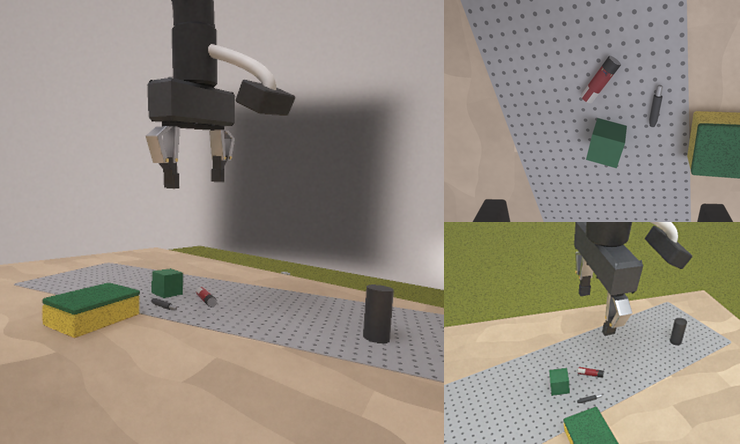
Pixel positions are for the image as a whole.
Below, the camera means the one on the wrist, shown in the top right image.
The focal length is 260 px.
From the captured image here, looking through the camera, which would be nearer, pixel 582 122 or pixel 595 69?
pixel 595 69

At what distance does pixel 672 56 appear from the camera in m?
0.238

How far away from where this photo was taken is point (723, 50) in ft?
0.750

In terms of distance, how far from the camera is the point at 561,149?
311 mm

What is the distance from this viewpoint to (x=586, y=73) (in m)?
0.260

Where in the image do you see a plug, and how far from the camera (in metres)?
(656, 106), 0.254 metres

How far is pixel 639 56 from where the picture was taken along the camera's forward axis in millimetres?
243

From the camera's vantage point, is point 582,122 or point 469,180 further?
point 469,180

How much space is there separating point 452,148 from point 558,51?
8.13 inches

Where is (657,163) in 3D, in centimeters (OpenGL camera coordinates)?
(7.5, -6.0, -29.6)

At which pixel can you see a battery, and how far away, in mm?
(600, 79), 245 mm

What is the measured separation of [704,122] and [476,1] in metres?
0.241

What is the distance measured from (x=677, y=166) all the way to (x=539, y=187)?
0.182m

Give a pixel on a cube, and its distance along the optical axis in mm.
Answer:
[606,143], 255 mm

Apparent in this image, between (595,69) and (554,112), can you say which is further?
(554,112)

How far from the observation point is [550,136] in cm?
30.5

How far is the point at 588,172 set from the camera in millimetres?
320

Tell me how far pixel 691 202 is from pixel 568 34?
0.803 ft

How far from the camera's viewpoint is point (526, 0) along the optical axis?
0.777 feet

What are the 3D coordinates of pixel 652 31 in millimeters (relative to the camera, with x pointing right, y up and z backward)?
(54, 71, -230)
